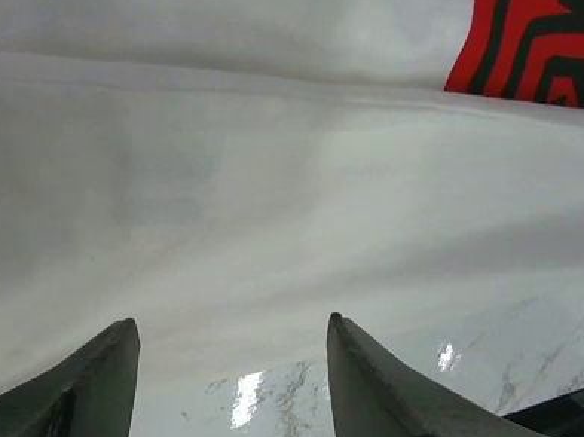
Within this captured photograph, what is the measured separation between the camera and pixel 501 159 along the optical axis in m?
0.241

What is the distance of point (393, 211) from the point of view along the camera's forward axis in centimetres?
22.5

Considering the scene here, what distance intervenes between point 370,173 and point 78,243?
0.102 m

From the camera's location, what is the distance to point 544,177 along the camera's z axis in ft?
0.859

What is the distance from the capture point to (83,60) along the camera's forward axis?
0.458 feet

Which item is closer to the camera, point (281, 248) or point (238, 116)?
point (238, 116)

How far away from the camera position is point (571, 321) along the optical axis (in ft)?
1.172

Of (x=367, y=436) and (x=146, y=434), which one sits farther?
(x=146, y=434)

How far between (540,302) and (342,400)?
0.769 ft

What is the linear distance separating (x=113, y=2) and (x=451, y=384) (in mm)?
268

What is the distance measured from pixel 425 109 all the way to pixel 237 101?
72 mm

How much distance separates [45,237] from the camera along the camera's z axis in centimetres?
15.7

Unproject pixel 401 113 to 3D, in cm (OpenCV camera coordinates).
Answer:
(3.6, -3.5, 20.1)

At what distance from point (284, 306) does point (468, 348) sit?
0.135 metres

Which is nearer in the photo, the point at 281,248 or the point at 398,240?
the point at 281,248

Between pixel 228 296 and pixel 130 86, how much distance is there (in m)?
0.085

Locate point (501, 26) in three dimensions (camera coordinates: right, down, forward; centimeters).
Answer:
(6.9, -6.3, 20.3)

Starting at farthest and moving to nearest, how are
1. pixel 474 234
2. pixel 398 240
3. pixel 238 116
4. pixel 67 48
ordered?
pixel 474 234 → pixel 398 240 → pixel 238 116 → pixel 67 48

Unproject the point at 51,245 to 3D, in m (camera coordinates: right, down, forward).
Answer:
(-0.068, 0.008, 0.159)

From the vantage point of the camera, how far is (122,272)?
6.94 inches

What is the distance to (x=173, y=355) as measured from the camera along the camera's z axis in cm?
20.6

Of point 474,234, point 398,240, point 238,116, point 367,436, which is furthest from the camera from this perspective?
point 474,234

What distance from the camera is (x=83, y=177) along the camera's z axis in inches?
6.08
